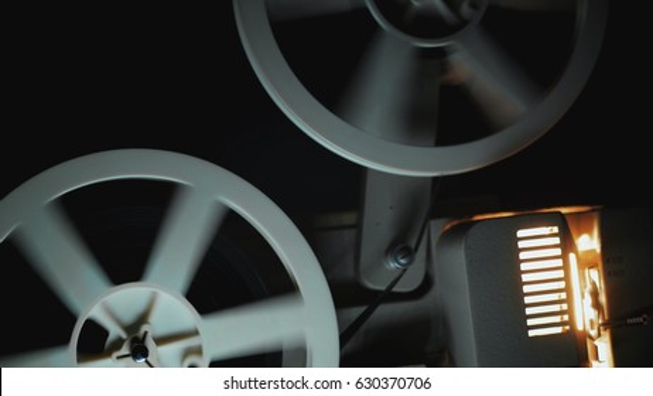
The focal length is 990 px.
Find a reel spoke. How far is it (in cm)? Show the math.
Location: (393, 91)
Opposite edges: (382, 30), (400, 142)
Size in the image = √((400 − 382)² + (142 − 30)²) = 113 px
Real size ≈ 5.4 cm
Depth = focal length × real size ÷ size in the image = 990 × 5.4 ÷ 113 = 47.3 cm
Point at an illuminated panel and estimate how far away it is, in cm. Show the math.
Location: (543, 280)
Opposite edges: (537, 228), (549, 334)
Size in the image = √((549 − 537)² + (334 − 228)²) = 107 px
Real size ≈ 4.9 cm
Depth = focal length × real size ÷ size in the image = 990 × 4.9 ÷ 107 = 45.3 cm
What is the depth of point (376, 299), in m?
0.48
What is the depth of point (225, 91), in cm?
55.2
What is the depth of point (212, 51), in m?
0.55
